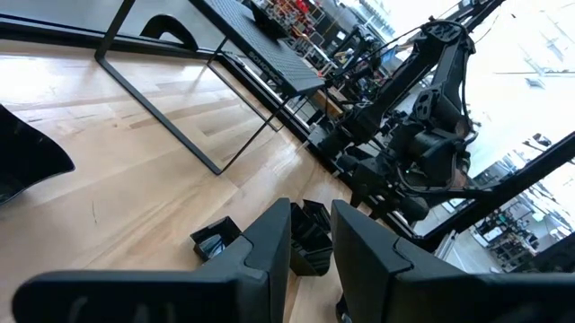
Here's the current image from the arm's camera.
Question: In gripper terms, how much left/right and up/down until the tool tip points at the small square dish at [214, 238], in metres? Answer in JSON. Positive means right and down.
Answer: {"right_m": -0.089, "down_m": 0.119}

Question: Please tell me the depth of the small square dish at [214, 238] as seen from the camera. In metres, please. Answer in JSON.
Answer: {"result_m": 0.301}

